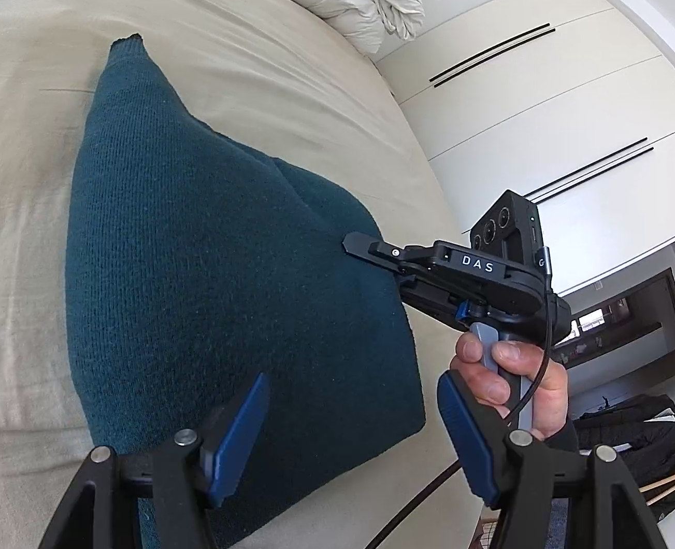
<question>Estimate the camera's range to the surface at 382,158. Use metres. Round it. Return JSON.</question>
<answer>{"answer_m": 0.62}</answer>
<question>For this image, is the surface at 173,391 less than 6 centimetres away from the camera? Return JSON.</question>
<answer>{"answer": false}</answer>
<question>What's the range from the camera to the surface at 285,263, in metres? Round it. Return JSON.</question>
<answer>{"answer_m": 0.18}</answer>
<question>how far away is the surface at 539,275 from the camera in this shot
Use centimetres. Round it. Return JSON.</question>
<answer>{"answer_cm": 18}</answer>
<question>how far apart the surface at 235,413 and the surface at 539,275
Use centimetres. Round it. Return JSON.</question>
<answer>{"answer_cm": 20}</answer>
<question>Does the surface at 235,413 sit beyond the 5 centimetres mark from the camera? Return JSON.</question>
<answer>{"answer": true}</answer>
